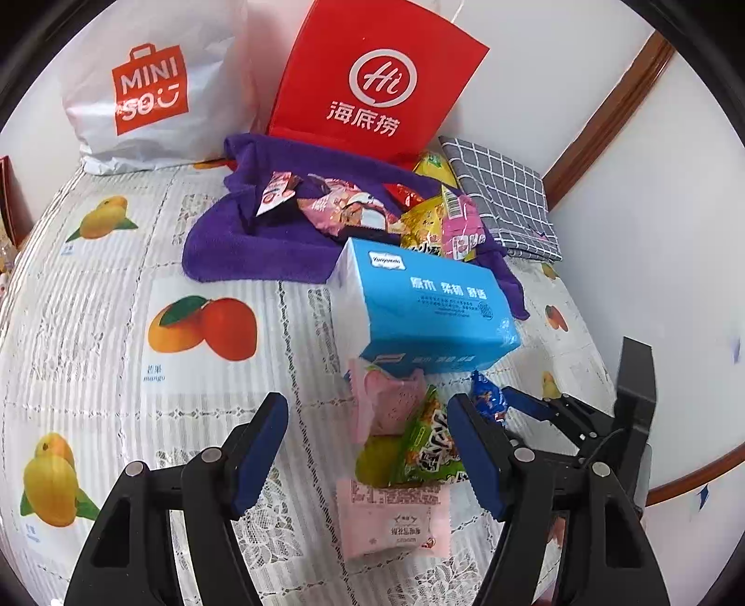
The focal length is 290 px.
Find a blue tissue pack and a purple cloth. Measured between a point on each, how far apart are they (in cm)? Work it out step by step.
Blue tissue pack: at (407, 310), depth ≈ 18.5 cm
Purple cloth: at (231, 243), depth ≈ 18.7 cm
Difference in the image plane ≈ 13.5 cm
Depth difference = 18.7 − 18.5 = 0.2 cm
Distance = √(difference in the image plane² + depth difference²) = √(13.5² + 0.2²) = 13.5 cm
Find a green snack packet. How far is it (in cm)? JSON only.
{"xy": [428, 457], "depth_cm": 16.7}
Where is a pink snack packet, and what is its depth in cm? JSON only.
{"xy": [376, 518], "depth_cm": 13.9}
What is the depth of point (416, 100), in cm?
28.7
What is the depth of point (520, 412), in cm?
26.0
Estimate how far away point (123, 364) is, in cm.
13.8
